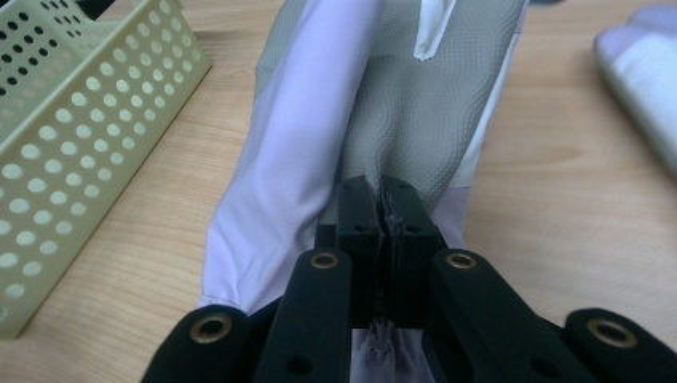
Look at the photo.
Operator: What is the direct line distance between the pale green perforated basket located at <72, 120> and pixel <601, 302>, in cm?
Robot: The segment joining the pale green perforated basket located at <72, 120> and pixel <601, 302> has a length of 32 cm.
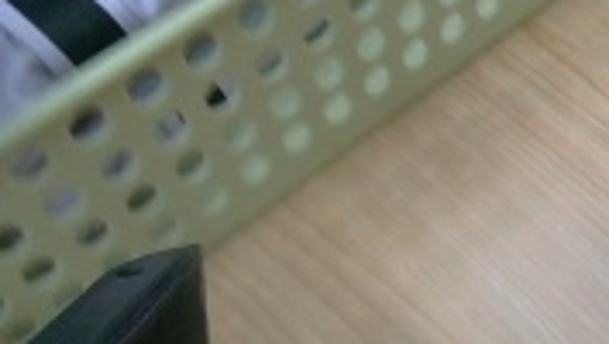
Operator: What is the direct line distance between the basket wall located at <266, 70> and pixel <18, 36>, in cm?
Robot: The segment joining the basket wall located at <266, 70> and pixel <18, 36> has a length of 6 cm.
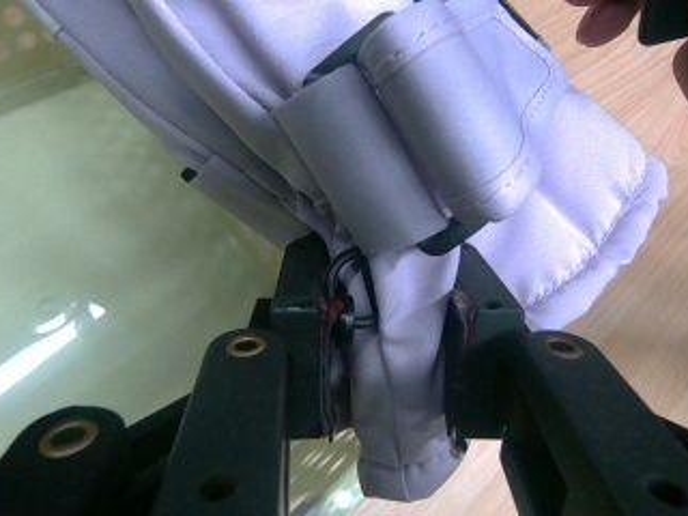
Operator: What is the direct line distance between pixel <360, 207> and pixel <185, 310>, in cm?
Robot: The segment joining pixel <360, 207> and pixel <185, 310> has a length of 19 cm.
